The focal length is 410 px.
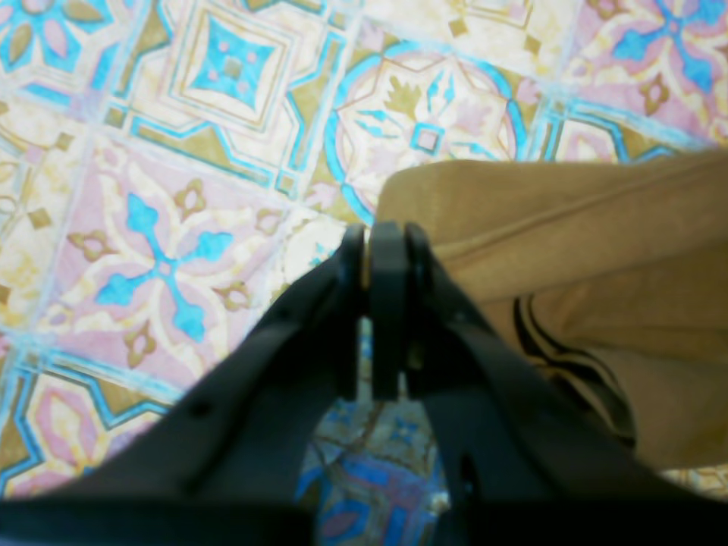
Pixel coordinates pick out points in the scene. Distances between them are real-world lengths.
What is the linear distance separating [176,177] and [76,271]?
0.185 ft

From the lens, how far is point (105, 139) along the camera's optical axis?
178 mm

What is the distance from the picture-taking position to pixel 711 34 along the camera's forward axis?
0.178 metres

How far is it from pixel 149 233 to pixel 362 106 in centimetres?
10.5

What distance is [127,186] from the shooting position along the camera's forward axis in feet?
0.583

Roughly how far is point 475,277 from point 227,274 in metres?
0.102

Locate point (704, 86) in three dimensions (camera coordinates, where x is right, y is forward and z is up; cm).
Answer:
(15.3, 17.7, 8.4)

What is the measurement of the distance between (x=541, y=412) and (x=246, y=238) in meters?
0.143

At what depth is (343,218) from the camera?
17.7cm

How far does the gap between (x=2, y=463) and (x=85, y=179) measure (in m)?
0.122

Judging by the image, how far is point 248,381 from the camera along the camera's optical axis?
0.068 m

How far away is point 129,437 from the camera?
0.567ft

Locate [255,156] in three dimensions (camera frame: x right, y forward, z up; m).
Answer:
(-0.046, 0.178, 0.050)

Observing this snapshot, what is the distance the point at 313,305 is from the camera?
87 mm

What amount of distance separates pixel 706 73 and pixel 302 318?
21.5 centimetres

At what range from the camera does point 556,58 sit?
7.04 inches

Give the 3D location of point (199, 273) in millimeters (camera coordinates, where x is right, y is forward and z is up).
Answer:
(-69, 176, 0)

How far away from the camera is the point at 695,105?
0.580 ft
